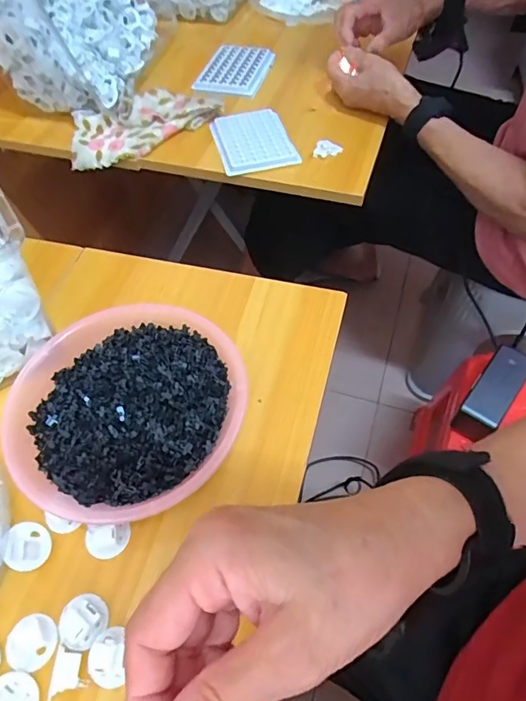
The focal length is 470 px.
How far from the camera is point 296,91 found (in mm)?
733

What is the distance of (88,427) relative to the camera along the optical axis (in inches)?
15.07

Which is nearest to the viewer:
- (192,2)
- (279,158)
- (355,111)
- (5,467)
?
(5,467)

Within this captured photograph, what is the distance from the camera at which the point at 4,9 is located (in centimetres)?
61.4

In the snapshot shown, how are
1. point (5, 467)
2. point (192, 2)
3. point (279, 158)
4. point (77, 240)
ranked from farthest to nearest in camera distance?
point (77, 240) → point (192, 2) → point (279, 158) → point (5, 467)

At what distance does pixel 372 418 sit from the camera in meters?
0.961

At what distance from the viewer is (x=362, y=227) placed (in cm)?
78.0

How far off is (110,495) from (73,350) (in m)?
0.146

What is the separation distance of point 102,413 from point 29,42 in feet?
1.697

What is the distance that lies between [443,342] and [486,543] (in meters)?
0.815

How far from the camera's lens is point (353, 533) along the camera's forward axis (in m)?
0.178

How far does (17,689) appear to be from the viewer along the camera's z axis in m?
0.294

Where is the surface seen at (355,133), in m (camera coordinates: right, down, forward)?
(0.128, -0.300, 0.661)

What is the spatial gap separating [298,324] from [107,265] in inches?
8.81

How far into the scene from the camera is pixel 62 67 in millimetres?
617

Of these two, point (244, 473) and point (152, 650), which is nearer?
point (152, 650)

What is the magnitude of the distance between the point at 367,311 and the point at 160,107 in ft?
1.963

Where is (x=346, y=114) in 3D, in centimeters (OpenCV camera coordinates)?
(11.7, -33.1, 67.0)

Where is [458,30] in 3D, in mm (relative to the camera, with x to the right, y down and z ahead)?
(284, -465, 697)

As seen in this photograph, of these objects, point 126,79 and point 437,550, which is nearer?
point 437,550

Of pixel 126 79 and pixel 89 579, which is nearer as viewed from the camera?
pixel 89 579

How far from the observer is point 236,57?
72.9 centimetres

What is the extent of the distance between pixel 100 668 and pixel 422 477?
23.6 cm
